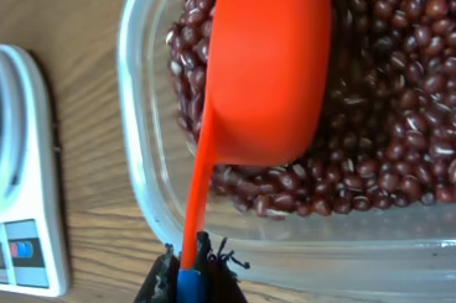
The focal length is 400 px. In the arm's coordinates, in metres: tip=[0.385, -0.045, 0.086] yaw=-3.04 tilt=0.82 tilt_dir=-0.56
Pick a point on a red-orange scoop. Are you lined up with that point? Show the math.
Red-orange scoop: at (273, 15)
Going straight down, the gripper lands at: (351, 220)
Error right in the picture ≈ 0.012 m (measured in the arm's xy plane; from this camera angle, the point appears left of the landing spot)
Error up in the picture ≈ 0.063 m
Picture right, in the arm's axes = (cos(yaw), sin(yaw)) = (cos(-3.04), sin(-3.04)) = (-0.995, -0.101)
Picture up, in the arm's axes = (-sin(yaw), cos(yaw)) = (0.101, -0.995)
Move = error right * picture right + error up * picture up = 0.012 * (-0.995, -0.101) + 0.063 * (0.101, -0.995) = (-0.006, -0.064) m
Target = tip + move = (0.385, -0.045) + (-0.006, -0.064) = (0.379, -0.109) m
Distance to move = sqrt((-0.006)^2 + (-0.064)^2) = 0.064 m
Lined up (within 0.02 m)? 0.064 >= 0.02, so no
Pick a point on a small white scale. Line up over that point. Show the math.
Small white scale: at (16, 236)
Going straight down, the gripper lands at: (351, 220)
Error right in the picture ≈ -0.275 m
Error up in the picture ≈ -0.046 m
Picture right, in the arm's axes = (cos(yaw), sin(yaw)) = (cos(-3.04), sin(-3.04)) = (-0.995, -0.101)
Picture up, in the arm's axes = (-sin(yaw), cos(yaw)) = (0.101, -0.995)
Move = error right * picture right + error up * picture up = -0.275 * (-0.995, -0.101) + (-0.046) * (0.101, -0.995) = (0.269, 0.074) m
Target = tip + move = (0.385, -0.045) + (0.269, 0.074) = (0.654, 0.029) m
Distance to move = sqrt(0.269^2 + 0.074^2) = 0.279 m
Lined up already (within 0.02 m)? 0.279 >= 0.02, so no
